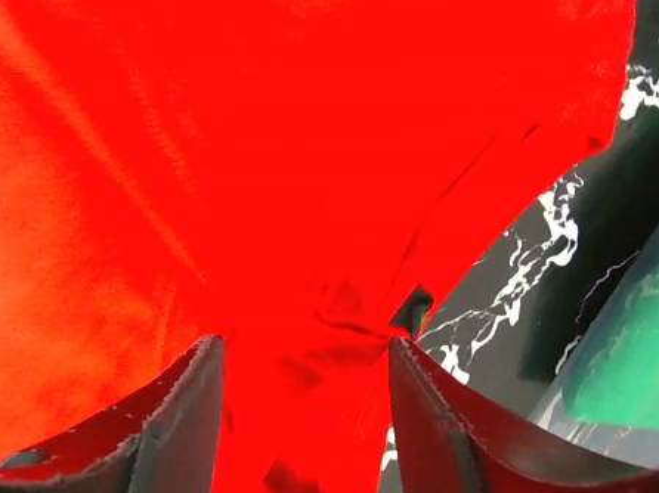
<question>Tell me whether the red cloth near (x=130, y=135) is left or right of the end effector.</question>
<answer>left</answer>
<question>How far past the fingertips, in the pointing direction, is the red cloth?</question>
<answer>46 mm</answer>
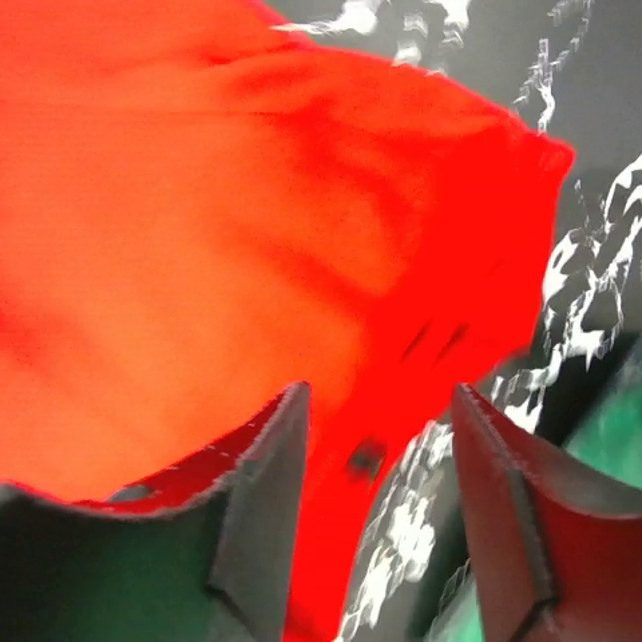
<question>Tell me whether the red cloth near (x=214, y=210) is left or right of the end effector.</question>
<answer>left</answer>
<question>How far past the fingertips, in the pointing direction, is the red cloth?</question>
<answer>71 mm</answer>
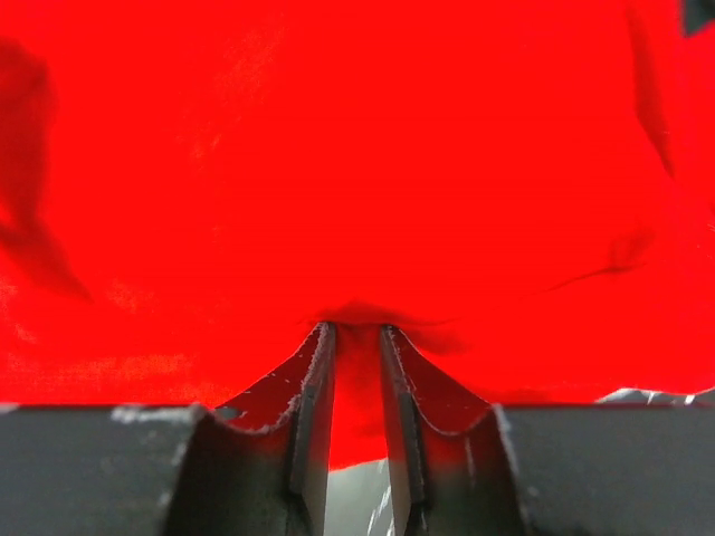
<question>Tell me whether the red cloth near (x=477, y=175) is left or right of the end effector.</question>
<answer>right</answer>
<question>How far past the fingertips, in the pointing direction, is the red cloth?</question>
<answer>30 mm</answer>
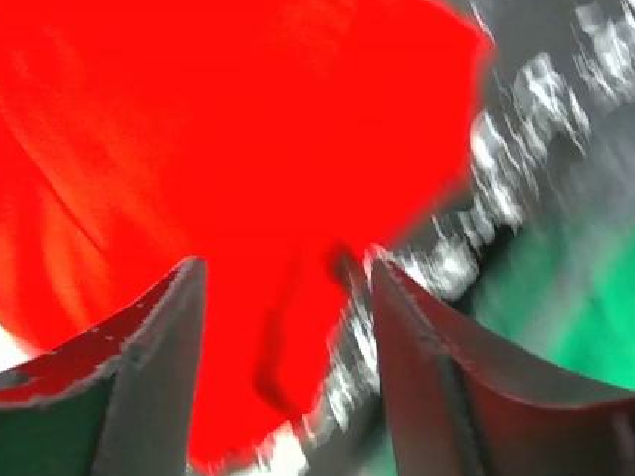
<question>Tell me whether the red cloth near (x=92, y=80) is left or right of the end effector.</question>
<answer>left</answer>
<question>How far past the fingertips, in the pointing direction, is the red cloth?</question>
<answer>131 mm</answer>
